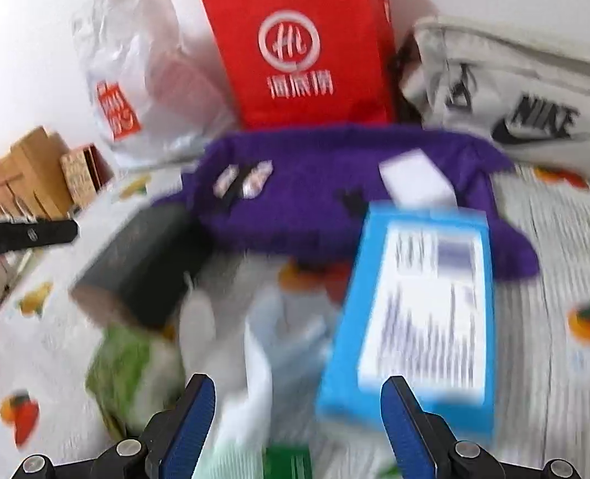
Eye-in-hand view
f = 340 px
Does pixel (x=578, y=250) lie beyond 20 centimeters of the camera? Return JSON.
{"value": true}

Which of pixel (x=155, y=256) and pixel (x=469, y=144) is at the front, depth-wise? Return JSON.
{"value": "pixel (x=155, y=256)"}

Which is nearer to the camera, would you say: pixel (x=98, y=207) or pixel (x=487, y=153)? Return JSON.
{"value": "pixel (x=487, y=153)"}

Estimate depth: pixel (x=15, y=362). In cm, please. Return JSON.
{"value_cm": 28.2}

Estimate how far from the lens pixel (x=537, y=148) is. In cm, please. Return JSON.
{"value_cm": 33.2}

